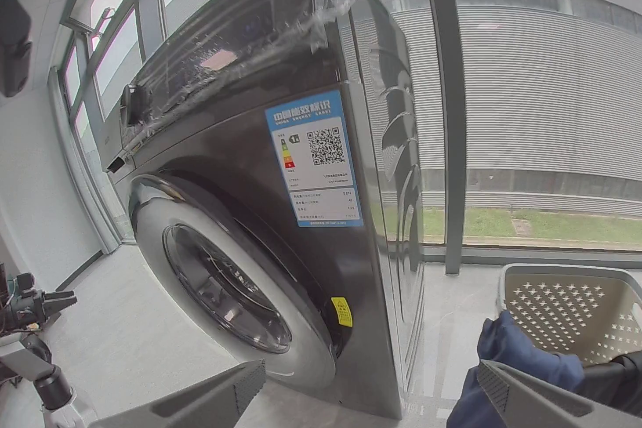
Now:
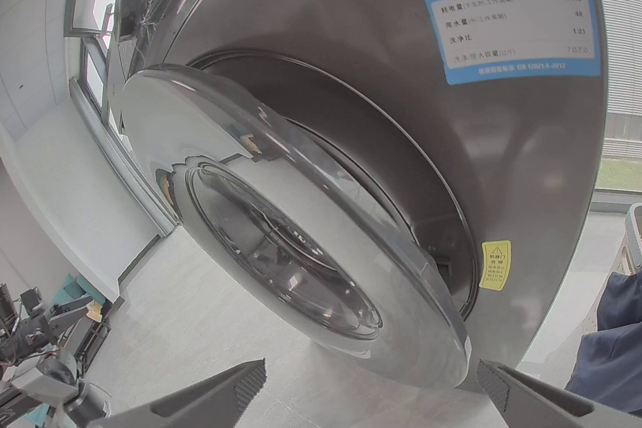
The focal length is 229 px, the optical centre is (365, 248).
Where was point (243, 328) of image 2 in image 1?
[181, 357]
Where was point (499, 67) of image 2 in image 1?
[318, 221]
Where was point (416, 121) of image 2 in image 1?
[288, 238]
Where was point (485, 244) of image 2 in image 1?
[333, 299]
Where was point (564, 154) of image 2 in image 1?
[355, 259]
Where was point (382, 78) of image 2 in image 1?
[272, 217]
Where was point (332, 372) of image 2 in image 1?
[261, 399]
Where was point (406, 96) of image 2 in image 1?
[283, 227]
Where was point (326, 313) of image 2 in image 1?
[255, 338]
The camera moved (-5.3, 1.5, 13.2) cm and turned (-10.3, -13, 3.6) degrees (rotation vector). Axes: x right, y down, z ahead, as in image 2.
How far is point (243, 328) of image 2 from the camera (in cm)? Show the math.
Same point in image 1: (181, 357)
Lens distortion: too large to triangulate
Depth by eye ≈ 88.3 cm
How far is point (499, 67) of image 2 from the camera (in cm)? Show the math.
Same point in image 1: (318, 221)
Lens distortion: too large to triangulate
Depth by eye ≈ 6.9 cm
